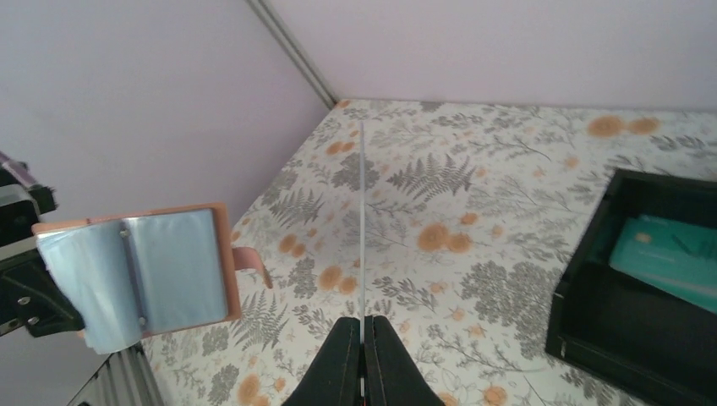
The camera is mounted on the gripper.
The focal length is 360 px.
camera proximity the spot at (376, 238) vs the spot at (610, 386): the spot at (610, 386)
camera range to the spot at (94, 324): 27.3 cm
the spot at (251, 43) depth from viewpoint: 78.3 cm
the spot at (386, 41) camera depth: 64.5 cm
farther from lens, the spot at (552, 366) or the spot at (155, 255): the spot at (552, 366)
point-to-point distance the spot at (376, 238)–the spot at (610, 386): 33.3 cm
